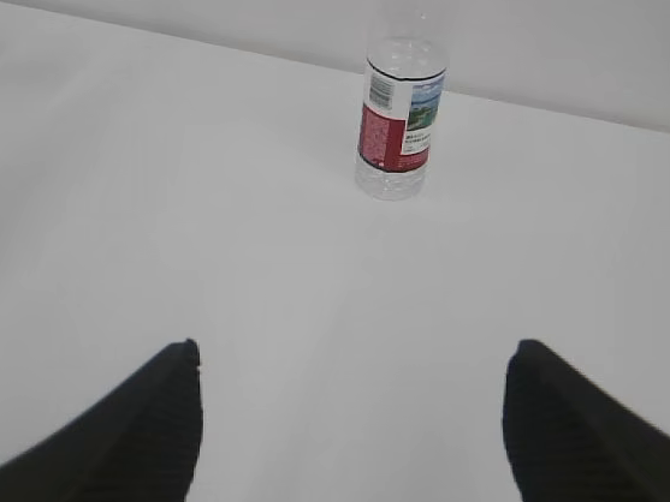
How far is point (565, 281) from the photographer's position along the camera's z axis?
46.0cm

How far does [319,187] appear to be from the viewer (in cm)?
52.6

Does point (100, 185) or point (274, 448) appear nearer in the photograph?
point (274, 448)

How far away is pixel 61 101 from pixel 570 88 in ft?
1.71

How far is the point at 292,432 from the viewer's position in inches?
14.28

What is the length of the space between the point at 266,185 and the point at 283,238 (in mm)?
67

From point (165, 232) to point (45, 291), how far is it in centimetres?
9.4

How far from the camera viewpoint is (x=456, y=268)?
46.4 centimetres

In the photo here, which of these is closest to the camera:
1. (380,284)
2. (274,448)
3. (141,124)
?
(274,448)

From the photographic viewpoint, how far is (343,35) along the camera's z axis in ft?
2.16

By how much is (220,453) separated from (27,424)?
0.381 feet

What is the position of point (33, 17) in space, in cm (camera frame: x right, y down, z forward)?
(-34.0, -26.4, 67.8)

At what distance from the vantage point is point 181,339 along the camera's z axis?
407 mm

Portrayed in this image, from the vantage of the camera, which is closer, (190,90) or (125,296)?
(125,296)

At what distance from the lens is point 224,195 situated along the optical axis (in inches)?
20.15

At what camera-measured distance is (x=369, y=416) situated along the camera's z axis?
1.222 feet

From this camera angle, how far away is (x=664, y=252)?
488mm

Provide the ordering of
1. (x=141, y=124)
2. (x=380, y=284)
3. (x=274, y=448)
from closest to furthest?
(x=274, y=448)
(x=380, y=284)
(x=141, y=124)

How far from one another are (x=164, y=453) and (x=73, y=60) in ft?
2.07

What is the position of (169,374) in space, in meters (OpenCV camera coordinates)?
(-0.028, 0.021, 0.103)

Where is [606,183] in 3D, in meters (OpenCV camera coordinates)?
(0.257, -0.064, 0.550)

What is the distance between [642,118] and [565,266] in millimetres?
262

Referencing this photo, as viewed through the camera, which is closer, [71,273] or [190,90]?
[71,273]
